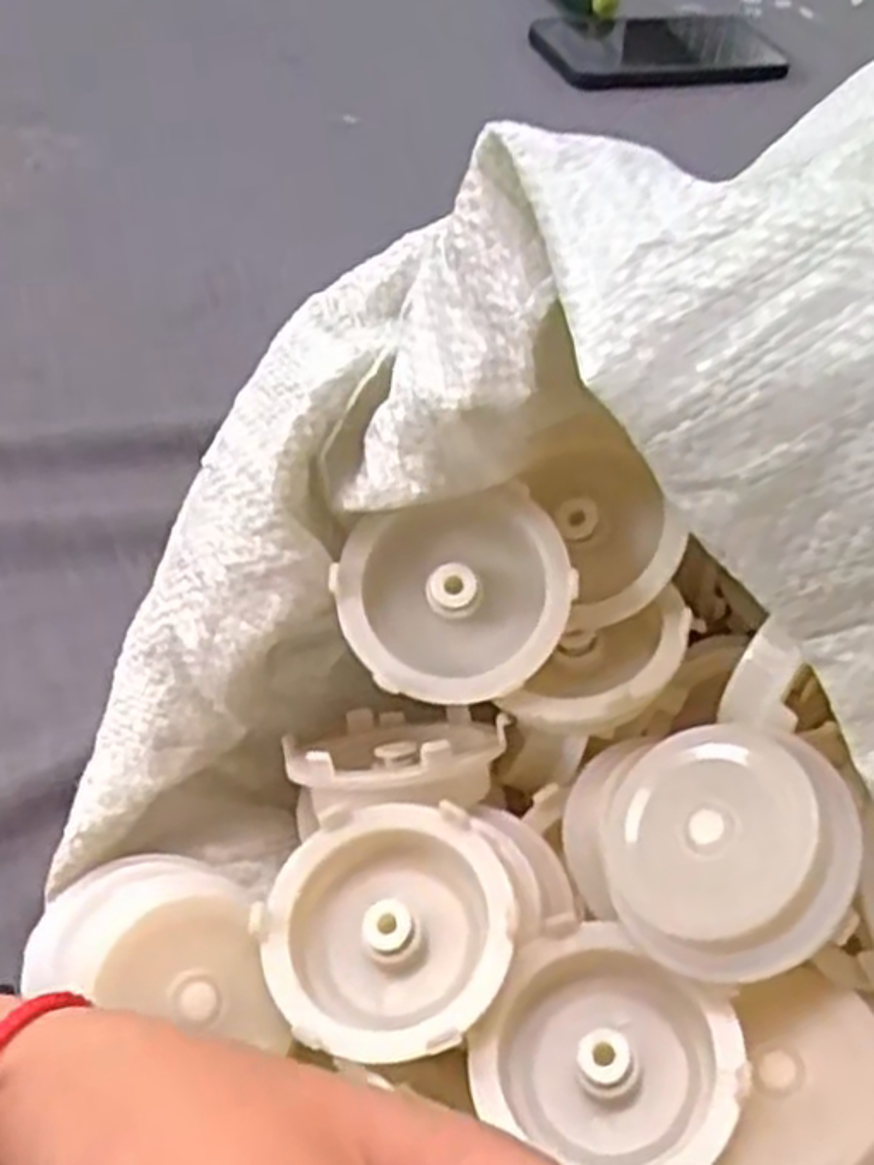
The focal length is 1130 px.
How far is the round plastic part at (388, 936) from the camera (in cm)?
26.1
